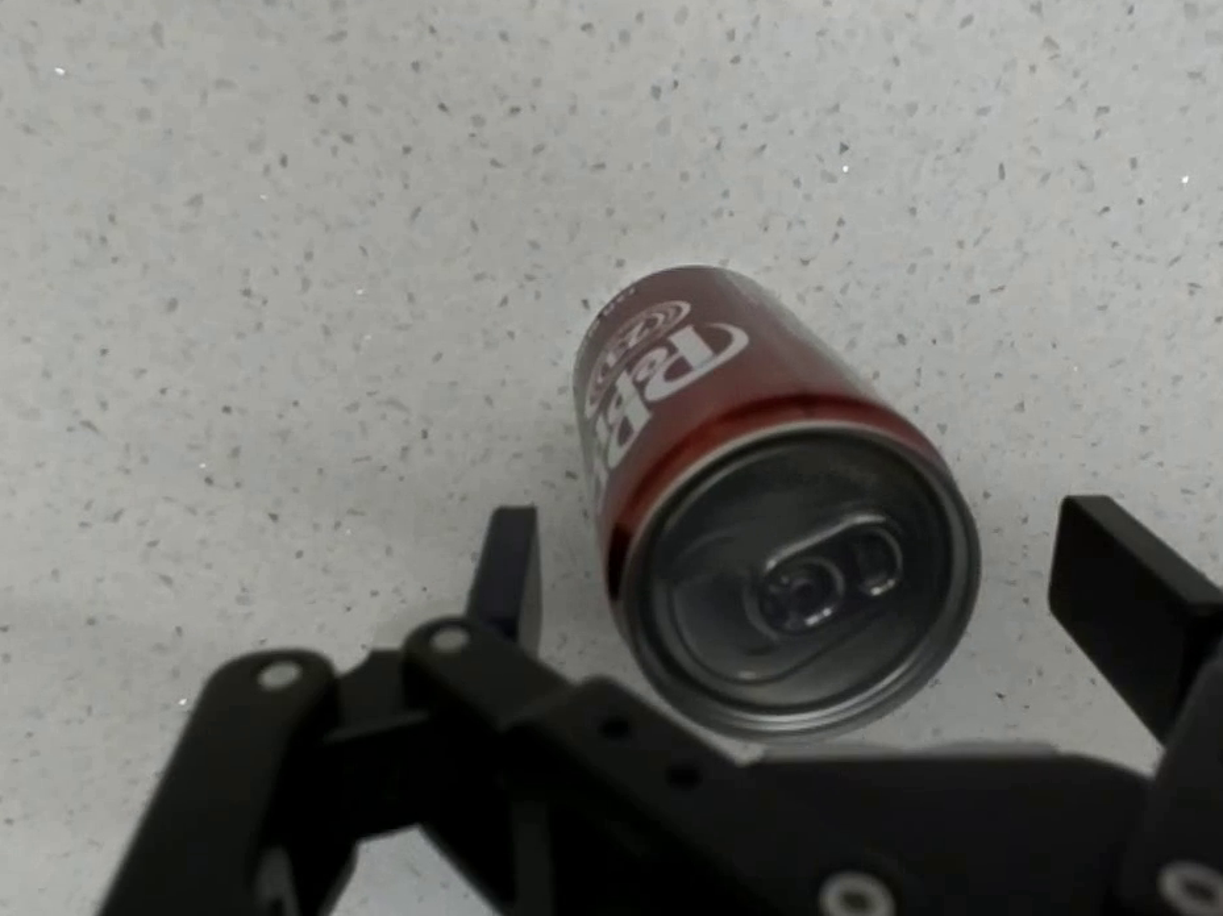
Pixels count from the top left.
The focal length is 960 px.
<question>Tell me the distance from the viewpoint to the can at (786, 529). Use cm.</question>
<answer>I'd estimate 13.9cm.</answer>
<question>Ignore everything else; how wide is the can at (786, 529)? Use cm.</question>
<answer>Somewhere near 5.0cm.</answer>
